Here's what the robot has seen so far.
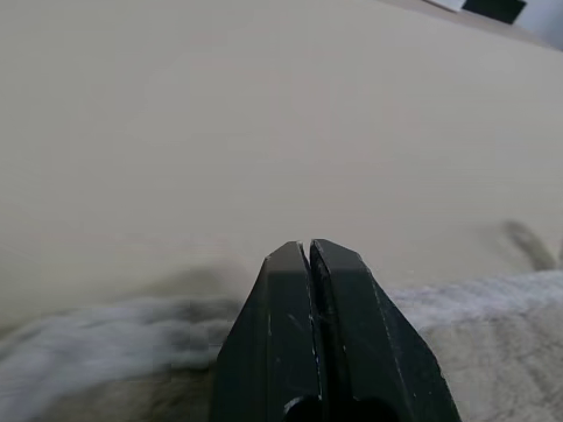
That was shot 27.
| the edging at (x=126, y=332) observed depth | 8.4 cm |
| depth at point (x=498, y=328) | 12.0 cm |
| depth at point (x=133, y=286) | 9.7 cm |
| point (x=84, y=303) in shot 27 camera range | 8.8 cm |
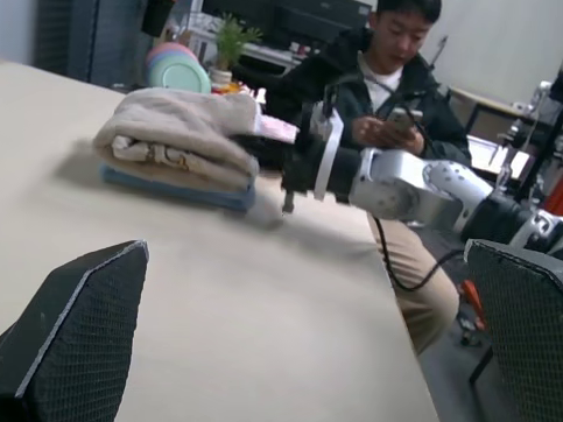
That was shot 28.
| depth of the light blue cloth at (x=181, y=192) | 46.4 cm |
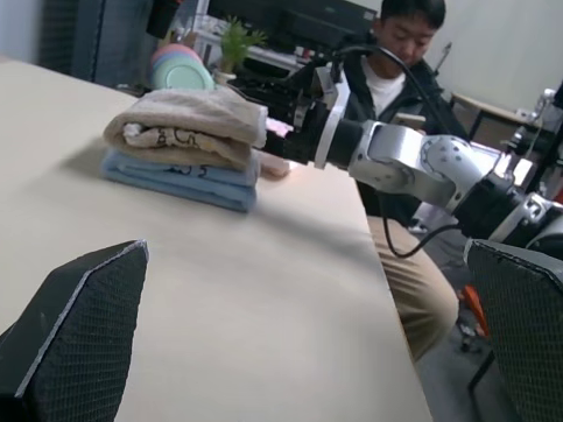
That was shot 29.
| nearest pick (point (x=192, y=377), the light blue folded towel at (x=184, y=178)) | point (x=192, y=377) |
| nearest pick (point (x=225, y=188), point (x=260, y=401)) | point (x=260, y=401) |
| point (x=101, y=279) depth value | 7.9 cm |
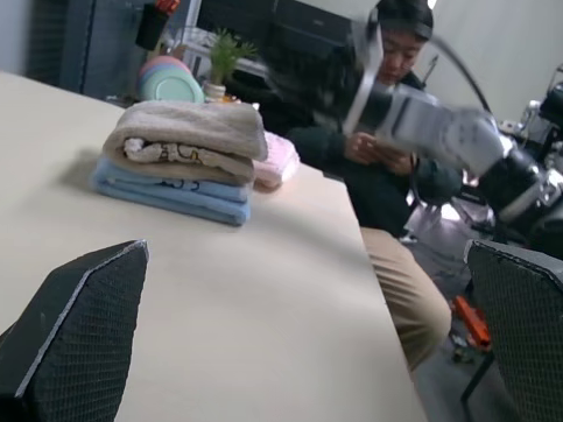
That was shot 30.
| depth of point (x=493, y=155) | 41.7 cm |
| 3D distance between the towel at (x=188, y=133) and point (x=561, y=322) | 41.8 cm |
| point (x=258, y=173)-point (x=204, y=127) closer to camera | point (x=204, y=127) |
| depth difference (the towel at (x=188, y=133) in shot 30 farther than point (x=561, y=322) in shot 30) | 38.3 cm |
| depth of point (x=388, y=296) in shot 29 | 40.6 cm |
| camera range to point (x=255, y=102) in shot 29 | 49.4 cm |
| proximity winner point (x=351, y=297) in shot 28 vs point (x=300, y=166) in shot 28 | point (x=351, y=297) in shot 28 |
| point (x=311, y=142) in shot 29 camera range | 46.3 cm |
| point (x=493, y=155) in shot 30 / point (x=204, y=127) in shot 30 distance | 28.2 cm |
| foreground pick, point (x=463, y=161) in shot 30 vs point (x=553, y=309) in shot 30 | point (x=553, y=309) in shot 30 |
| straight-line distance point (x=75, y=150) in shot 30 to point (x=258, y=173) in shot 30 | 22.8 cm |
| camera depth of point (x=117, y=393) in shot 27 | 7.5 cm |
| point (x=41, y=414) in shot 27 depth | 6.9 cm |
